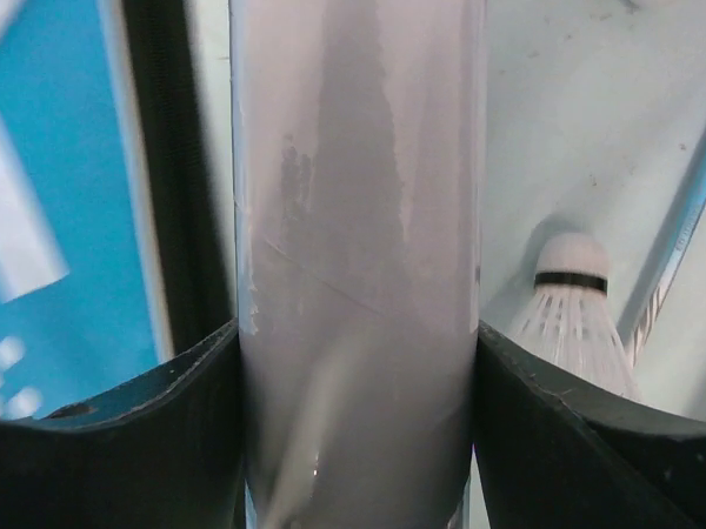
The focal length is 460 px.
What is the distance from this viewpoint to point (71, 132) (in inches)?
7.69

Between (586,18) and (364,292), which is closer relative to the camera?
(364,292)

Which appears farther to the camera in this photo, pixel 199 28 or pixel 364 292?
pixel 199 28

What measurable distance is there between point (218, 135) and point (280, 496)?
0.498 ft

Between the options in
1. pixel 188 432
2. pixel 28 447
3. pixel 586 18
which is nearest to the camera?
pixel 28 447

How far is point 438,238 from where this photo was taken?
3.94 inches

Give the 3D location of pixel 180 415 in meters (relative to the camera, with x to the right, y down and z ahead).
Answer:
(-0.032, 0.028, 0.084)

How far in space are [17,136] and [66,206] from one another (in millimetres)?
36

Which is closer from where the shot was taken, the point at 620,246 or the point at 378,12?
the point at 378,12

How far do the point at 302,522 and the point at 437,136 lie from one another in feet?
0.30

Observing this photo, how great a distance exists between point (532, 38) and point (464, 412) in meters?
0.16

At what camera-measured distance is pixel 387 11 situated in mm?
91

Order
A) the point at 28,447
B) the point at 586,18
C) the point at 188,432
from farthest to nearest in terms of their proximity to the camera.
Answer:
the point at 586,18
the point at 188,432
the point at 28,447

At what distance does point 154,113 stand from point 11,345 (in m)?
0.12

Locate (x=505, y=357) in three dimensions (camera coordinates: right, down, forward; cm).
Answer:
(3.5, 2.1, 10.3)

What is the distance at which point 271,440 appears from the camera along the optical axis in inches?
4.18

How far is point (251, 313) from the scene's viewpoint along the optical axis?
105mm

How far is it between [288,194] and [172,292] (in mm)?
123

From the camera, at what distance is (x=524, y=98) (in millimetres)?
190

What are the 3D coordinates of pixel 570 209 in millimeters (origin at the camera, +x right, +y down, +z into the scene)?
(91, -23, 191)

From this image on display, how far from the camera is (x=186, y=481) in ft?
0.28

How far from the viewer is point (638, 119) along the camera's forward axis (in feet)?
0.61

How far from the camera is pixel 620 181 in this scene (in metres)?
0.19
